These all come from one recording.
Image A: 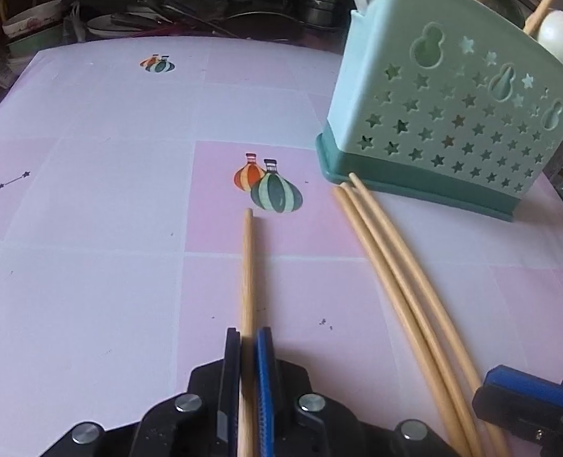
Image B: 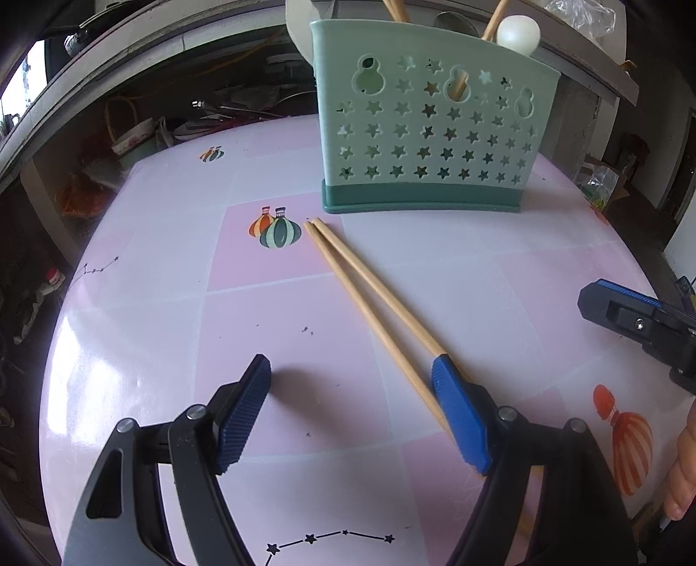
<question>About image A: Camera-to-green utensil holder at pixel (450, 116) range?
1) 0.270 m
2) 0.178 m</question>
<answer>2)</answer>
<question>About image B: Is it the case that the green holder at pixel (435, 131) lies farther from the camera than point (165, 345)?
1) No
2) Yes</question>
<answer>2)</answer>
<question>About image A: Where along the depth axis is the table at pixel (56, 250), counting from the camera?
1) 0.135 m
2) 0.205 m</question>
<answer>1)</answer>
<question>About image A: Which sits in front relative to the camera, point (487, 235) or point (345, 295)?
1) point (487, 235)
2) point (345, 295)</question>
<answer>2)</answer>
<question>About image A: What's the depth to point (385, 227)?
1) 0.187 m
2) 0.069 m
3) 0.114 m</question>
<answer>1)</answer>
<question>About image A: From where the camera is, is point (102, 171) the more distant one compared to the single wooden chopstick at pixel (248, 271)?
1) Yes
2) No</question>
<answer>1)</answer>
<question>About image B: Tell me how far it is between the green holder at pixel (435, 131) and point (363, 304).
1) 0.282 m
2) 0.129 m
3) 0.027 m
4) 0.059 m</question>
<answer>2)</answer>
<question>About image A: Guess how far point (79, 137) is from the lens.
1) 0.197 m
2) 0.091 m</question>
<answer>1)</answer>
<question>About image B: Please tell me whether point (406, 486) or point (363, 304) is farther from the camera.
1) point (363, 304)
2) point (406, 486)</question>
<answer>1)</answer>
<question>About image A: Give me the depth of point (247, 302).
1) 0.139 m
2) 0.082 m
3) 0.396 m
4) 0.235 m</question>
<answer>1)</answer>
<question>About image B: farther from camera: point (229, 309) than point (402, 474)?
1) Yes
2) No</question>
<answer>1)</answer>
